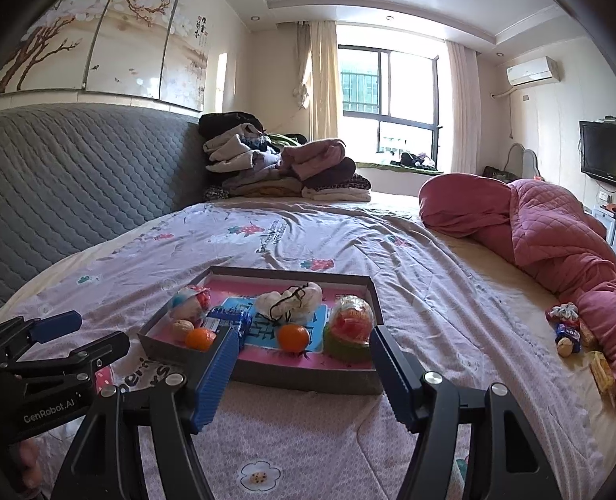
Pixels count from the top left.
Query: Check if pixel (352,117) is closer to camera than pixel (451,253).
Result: No
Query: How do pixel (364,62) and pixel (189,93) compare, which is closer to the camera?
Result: pixel (189,93)
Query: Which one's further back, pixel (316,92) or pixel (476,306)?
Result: pixel (316,92)
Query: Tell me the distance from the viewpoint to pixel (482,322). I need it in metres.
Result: 0.30
